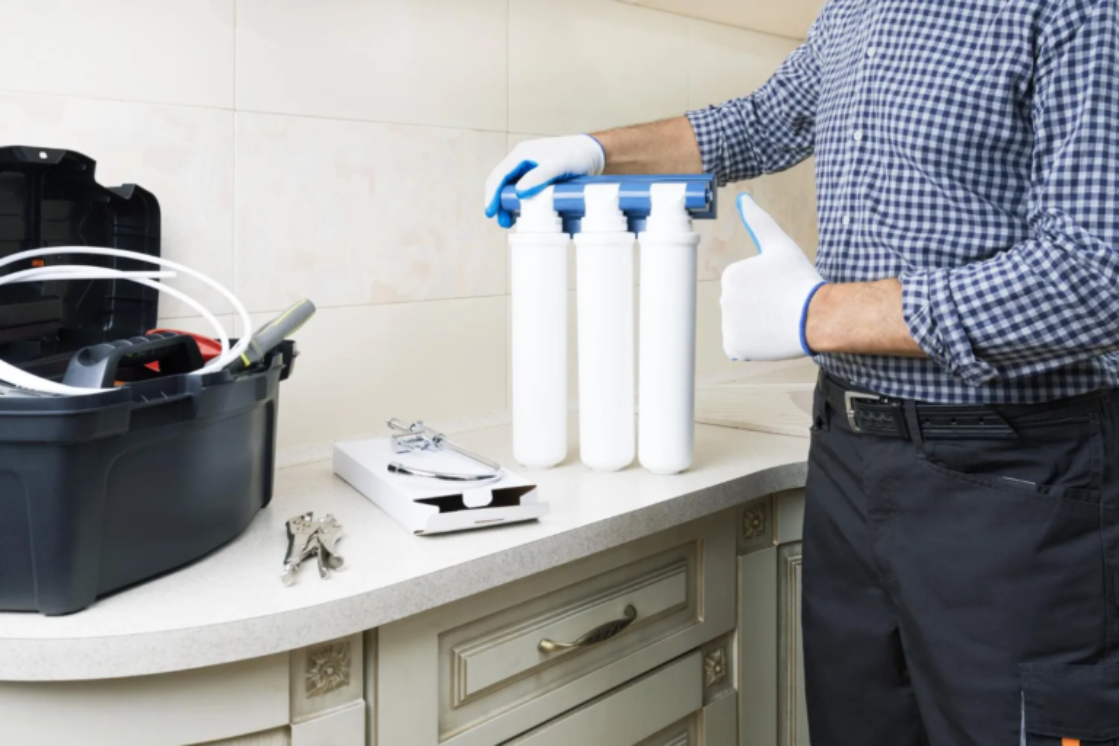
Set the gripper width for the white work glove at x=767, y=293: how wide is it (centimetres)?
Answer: About 9.2 centimetres.
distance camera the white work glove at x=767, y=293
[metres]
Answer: About 1.511 metres.
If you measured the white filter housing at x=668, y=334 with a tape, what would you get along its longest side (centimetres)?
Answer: About 30.2 centimetres.
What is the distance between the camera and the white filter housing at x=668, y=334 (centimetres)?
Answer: About 160.4 centimetres.
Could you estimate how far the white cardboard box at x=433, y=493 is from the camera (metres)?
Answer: About 1.447 metres.
